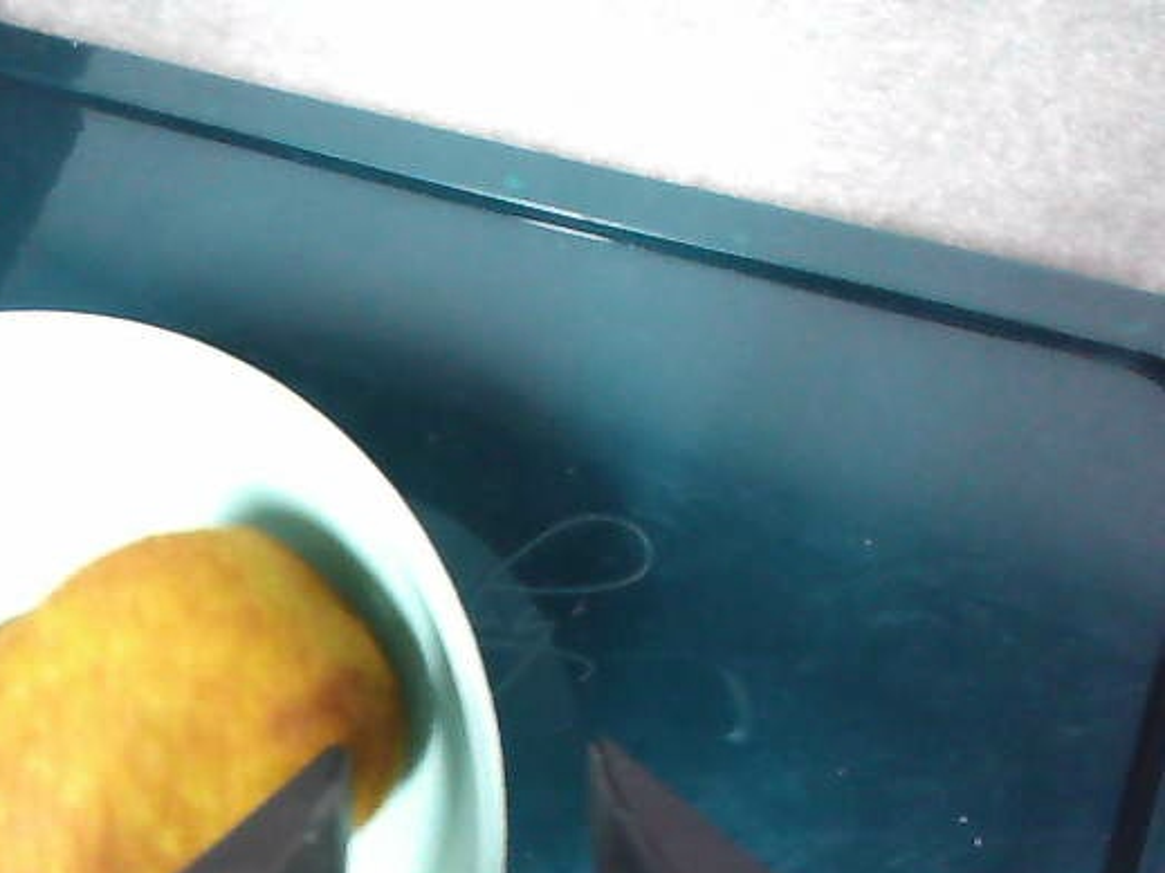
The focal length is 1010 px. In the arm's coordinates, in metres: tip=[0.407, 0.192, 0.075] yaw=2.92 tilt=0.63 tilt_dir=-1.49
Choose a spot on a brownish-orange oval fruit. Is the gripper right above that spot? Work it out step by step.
Brownish-orange oval fruit: at (95, 739)
Spot straight below the gripper: (473, 778)
Error right in the picture ≈ -0.041 m
Error up in the picture ≈ 0.004 m
Picture right, in the arm's axes = (cos(yaw), sin(yaw)) = (cos(2.92), sin(2.92)) = (-0.976, 0.220)
Picture up, in the arm's axes = (-sin(yaw), cos(yaw)) = (-0.220, -0.976)
Move = error right · picture right + error up · picture up = -0.041 · (-0.976, 0.220) + 0.004 · (-0.220, -0.976) = (0.039, -0.013) m
Goal = tip + move = (0.407, 0.192) + (0.039, -0.013) = (0.446, 0.179) m
Length of the move = √(0.039² + (-0.013)²) = 0.041 m
Lined up (within 0.02 m)? 0.041 ≥ 0.02, so no
